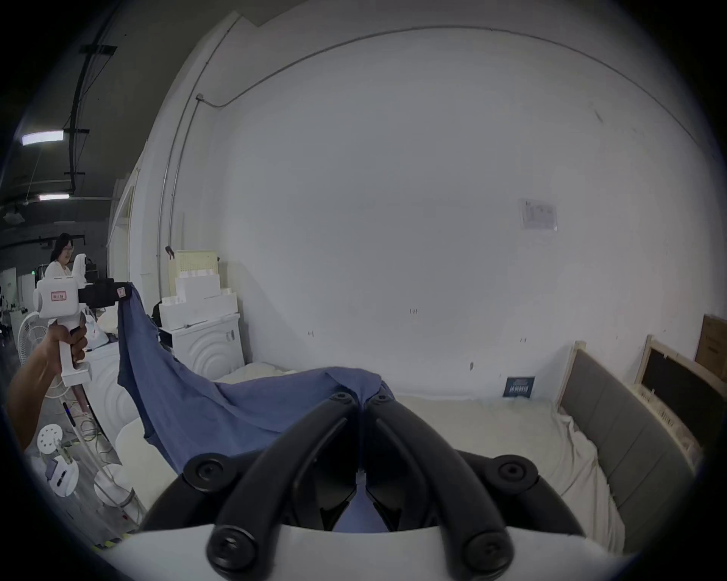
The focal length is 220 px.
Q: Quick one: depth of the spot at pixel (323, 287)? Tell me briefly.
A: 128.2 cm from the camera.
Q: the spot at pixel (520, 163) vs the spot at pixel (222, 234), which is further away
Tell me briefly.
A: The spot at pixel (222, 234), it's more distant.
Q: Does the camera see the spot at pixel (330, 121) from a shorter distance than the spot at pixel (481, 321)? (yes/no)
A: No
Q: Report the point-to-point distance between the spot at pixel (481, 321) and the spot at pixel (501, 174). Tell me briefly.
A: I'd say 78.0 cm.
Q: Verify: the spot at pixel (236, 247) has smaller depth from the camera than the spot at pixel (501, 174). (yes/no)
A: No
